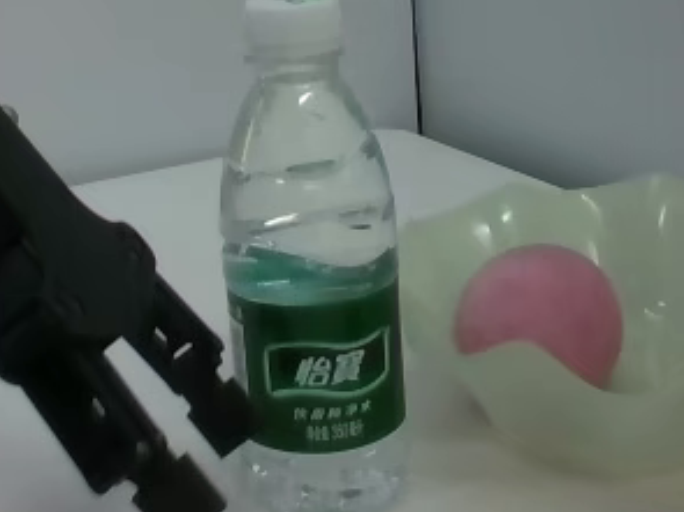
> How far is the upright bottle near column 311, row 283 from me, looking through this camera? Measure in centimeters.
45.9 cm
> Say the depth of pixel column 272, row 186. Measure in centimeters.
45.6 cm
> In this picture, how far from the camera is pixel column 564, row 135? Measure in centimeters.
86.6 cm
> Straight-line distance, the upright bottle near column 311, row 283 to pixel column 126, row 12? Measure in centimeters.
50.2 cm
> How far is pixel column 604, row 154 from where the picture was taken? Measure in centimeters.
83.4 cm
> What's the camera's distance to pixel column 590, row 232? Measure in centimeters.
64.1 cm
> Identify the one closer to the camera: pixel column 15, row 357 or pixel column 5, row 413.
Pixel column 15, row 357
